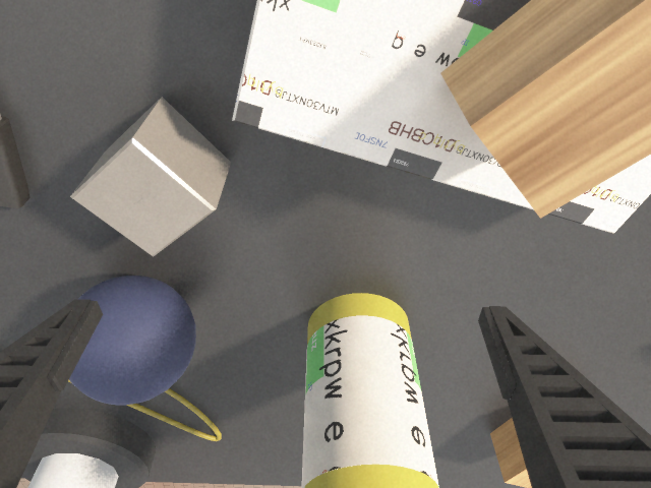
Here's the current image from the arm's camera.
<question>Robot, is the ball located at [135, 341] under 6 cm from your finger tips?
Options: Yes | No</question>
<answer>No</answer>
<question>Can you tell how far the block located at [156, 179] is from the camera?
Options: 4.6 cm | 8.3 cm | 14.7 cm</question>
<answer>14.7 cm</answer>
<question>How far away does the block located at [560, 95] sit from the point where this was shot?
Options: 5.7 cm | 9.6 cm | 27.3 cm | 16.2 cm</question>
<answer>9.6 cm</answer>
<question>Could you estimate how far the box located at [395, 94] is from the camera?
Options: 28.5 cm | 13.1 cm</question>
<answer>13.1 cm</answer>
<question>What is the Euclidean distance from the gripper fingertips to the bottle located at [363, 399]?
Options: 16.0 cm | 8.4 cm</question>
<answer>8.4 cm</answer>
<question>The block located at [560, 95] sits on which side of the fingers, left or right?
Options: right | left</question>
<answer>right</answer>
